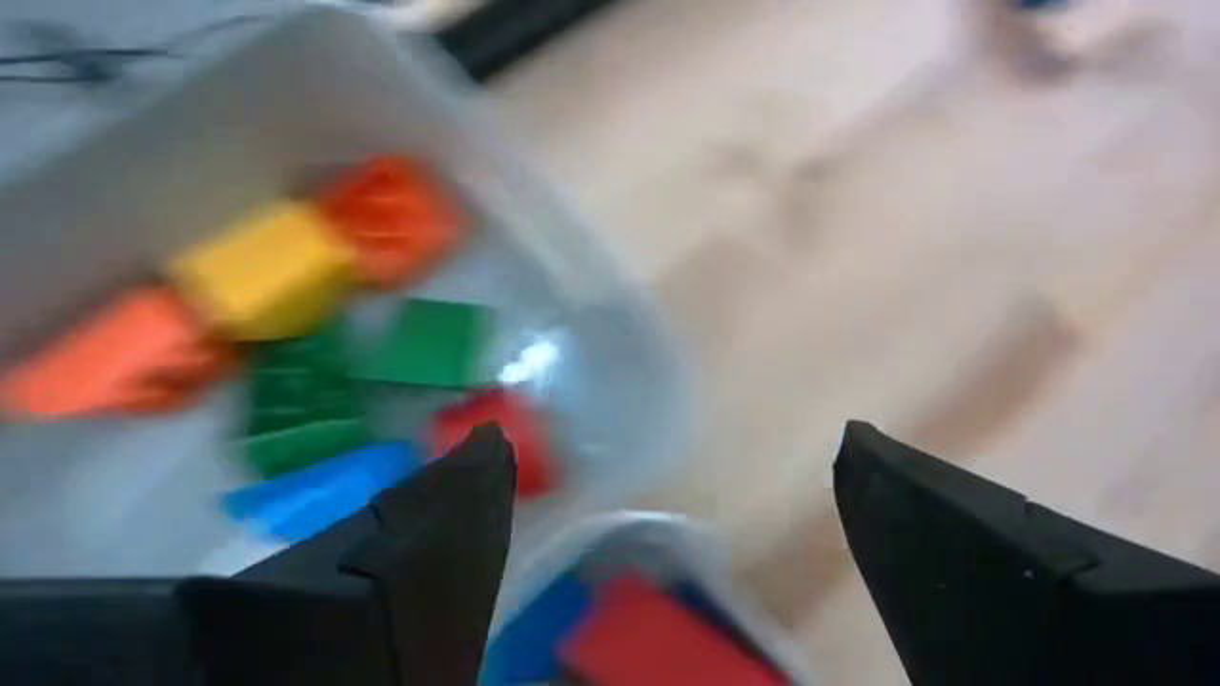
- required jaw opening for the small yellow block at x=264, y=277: 0.042 m
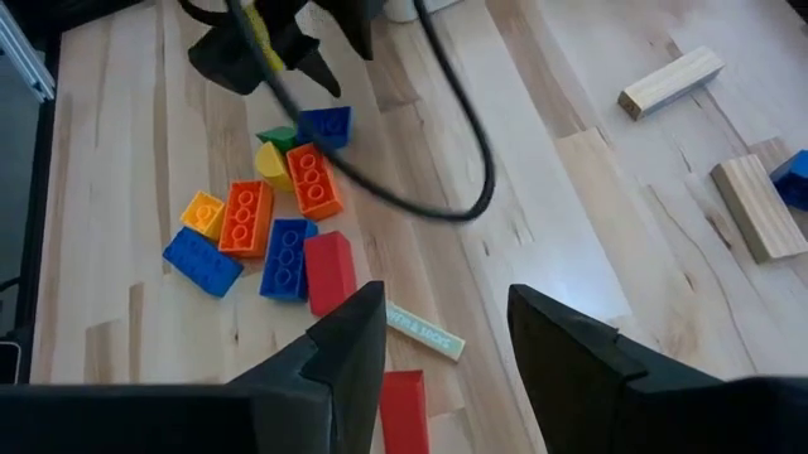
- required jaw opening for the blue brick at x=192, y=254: 0.032 m
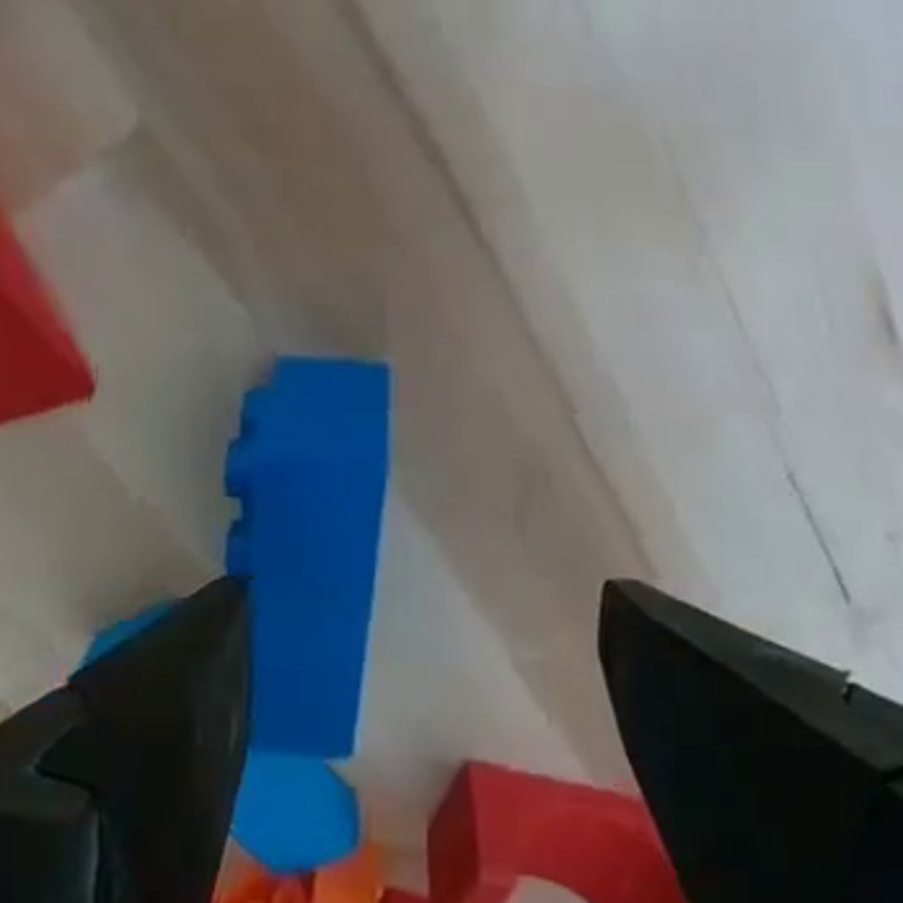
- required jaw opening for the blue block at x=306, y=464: 0.024 m
